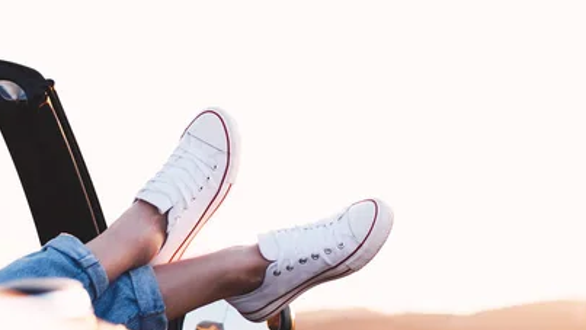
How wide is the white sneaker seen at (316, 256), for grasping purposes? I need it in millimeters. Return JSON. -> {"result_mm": 94}
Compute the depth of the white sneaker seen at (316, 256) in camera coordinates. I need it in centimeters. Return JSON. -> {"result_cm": 257.4}
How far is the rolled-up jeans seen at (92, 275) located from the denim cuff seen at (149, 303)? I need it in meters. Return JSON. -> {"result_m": 0.118}
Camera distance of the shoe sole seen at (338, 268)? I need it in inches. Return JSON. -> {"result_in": 102.7}
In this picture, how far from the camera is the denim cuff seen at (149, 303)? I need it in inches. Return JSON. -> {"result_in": 91.6}
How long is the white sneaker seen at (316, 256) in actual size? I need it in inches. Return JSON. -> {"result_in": 11.0}
